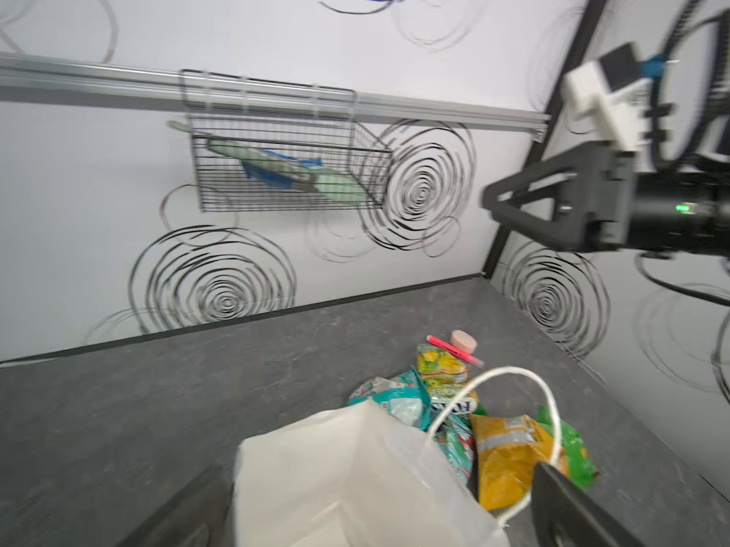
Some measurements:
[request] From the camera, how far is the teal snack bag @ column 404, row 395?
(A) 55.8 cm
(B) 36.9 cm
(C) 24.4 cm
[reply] A
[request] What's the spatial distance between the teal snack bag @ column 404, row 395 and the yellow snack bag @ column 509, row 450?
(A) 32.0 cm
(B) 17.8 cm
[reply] B
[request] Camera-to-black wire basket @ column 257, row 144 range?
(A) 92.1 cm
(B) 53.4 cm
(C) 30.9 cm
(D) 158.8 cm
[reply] B
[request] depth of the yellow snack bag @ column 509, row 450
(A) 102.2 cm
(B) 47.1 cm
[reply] B
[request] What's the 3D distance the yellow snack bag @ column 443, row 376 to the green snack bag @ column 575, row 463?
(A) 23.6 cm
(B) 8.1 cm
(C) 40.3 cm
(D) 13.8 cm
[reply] A
